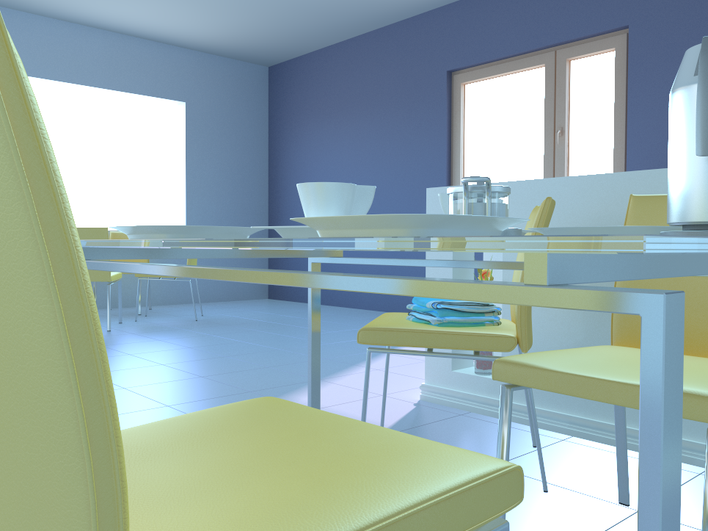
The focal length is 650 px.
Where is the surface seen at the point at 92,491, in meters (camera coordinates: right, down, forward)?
(-0.14, 0.12, 0.34)

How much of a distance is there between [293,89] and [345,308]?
92.3 inches

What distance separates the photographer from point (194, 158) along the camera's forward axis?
6448mm

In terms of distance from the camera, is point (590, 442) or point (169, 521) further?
point (590, 442)

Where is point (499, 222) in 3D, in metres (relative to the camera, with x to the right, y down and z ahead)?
(0.15, -0.04, 0.65)

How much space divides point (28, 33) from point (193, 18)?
4.44 ft

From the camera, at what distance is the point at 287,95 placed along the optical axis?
22.1 feet

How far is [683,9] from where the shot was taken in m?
3.84

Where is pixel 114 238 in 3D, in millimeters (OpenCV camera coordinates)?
(-2129, -241, 5771)

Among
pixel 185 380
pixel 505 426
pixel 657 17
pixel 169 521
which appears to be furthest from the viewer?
pixel 657 17

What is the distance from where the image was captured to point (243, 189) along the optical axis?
6.83m

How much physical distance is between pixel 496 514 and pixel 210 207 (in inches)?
246

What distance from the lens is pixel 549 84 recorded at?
455 centimetres

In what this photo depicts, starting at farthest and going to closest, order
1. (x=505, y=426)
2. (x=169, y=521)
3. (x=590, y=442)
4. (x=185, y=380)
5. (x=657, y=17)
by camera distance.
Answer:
(x=657, y=17) > (x=185, y=380) > (x=590, y=442) > (x=505, y=426) > (x=169, y=521)

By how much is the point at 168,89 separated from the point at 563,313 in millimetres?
5199

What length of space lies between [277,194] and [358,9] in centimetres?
226

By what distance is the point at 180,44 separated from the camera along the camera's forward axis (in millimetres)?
6228

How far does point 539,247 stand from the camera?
439mm

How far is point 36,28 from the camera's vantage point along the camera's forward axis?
5.44 m

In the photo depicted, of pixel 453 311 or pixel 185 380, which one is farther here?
pixel 185 380

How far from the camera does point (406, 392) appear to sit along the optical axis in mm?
2591

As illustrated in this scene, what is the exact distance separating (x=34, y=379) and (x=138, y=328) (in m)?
4.39

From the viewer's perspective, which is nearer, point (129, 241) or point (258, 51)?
point (129, 241)
